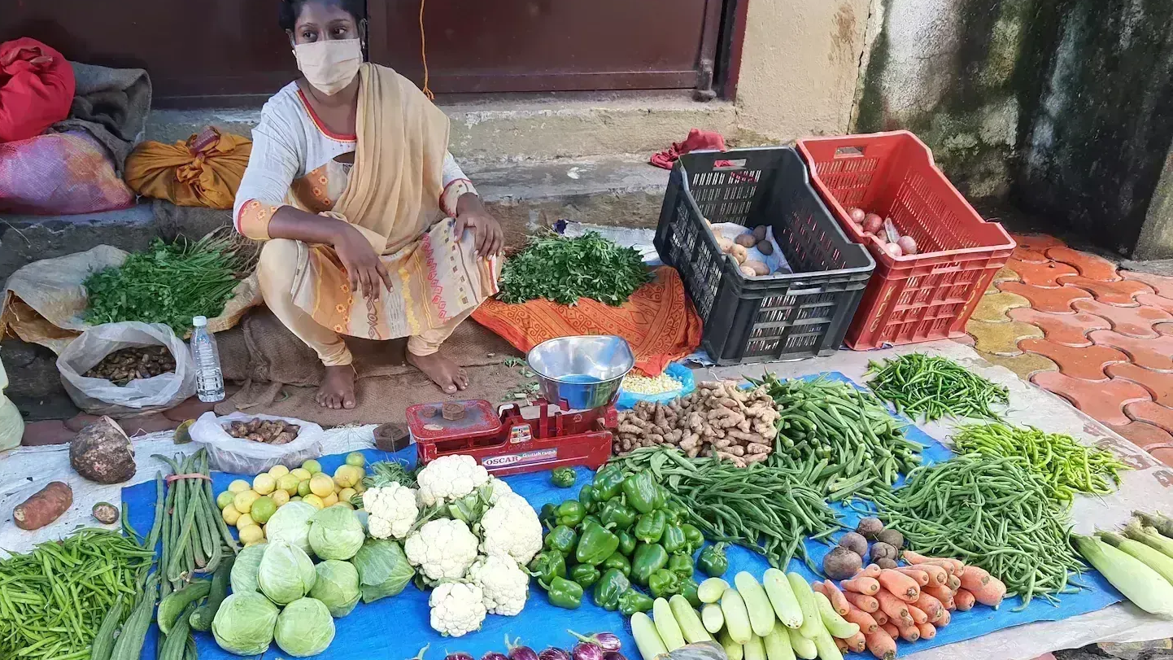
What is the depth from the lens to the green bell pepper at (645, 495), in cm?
285.7
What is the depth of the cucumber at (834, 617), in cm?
253.9
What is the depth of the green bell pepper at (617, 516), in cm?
281.6
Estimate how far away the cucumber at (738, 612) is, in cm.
249.6
